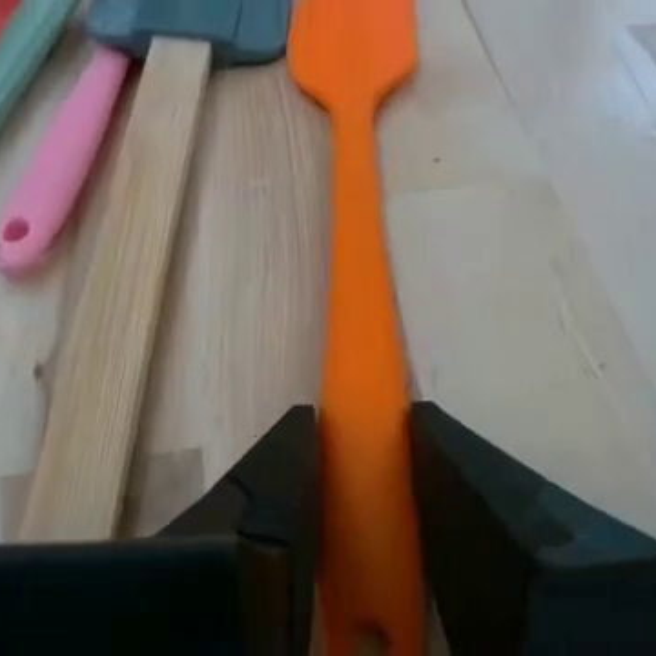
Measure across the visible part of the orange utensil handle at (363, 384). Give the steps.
Real span ≈ 1.5 cm
Opposite edges: (322, 387), (406, 381)
Span in the image = √((406 - 322)² + (387 - 381)²) = 84 px
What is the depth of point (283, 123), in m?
0.146
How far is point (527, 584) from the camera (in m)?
0.062
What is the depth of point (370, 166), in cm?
13.3
